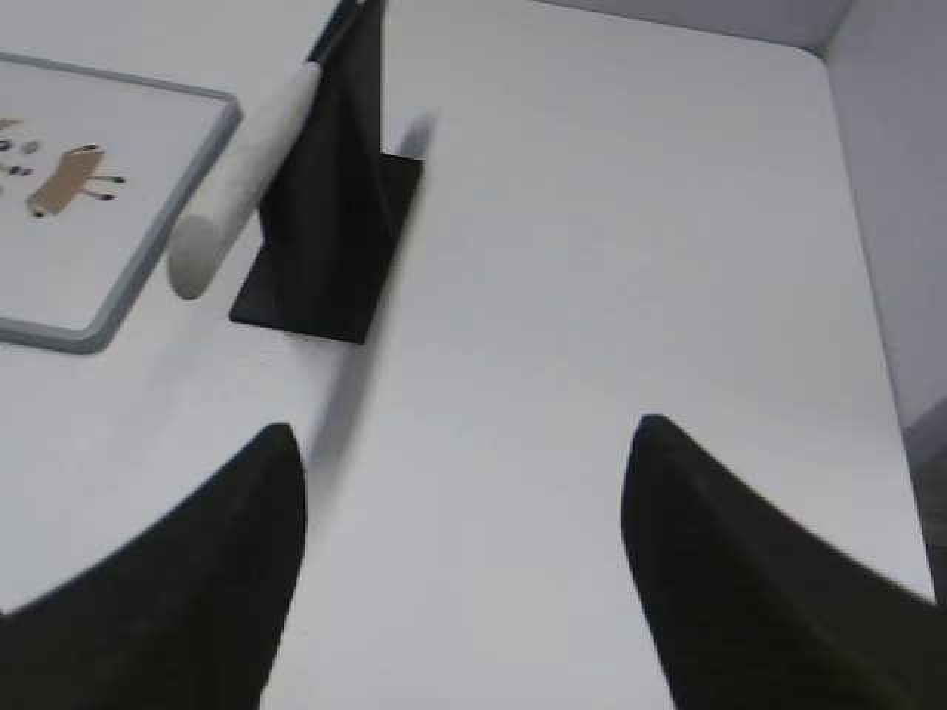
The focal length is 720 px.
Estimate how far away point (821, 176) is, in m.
0.524
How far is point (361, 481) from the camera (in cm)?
35.9
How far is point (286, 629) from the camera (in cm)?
31.6
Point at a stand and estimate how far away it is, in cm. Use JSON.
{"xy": [326, 206], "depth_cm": 37.5}
